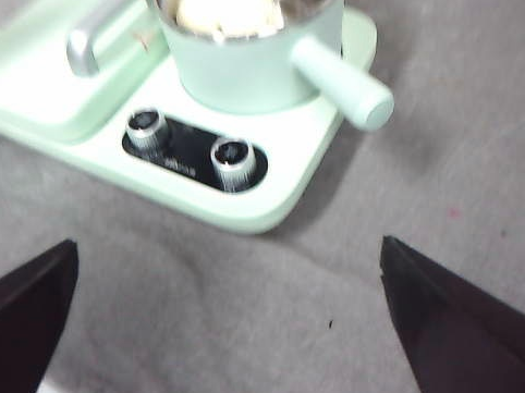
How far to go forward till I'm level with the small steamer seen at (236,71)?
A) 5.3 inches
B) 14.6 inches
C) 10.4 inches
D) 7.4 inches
C
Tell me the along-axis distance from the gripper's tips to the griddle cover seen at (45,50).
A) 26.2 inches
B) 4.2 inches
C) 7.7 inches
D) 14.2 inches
D
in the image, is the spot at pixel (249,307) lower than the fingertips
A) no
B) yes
B
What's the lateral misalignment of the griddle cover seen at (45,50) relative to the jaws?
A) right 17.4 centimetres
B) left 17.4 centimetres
B
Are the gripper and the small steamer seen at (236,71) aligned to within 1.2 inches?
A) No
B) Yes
B
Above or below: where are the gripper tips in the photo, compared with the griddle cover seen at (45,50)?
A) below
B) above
A
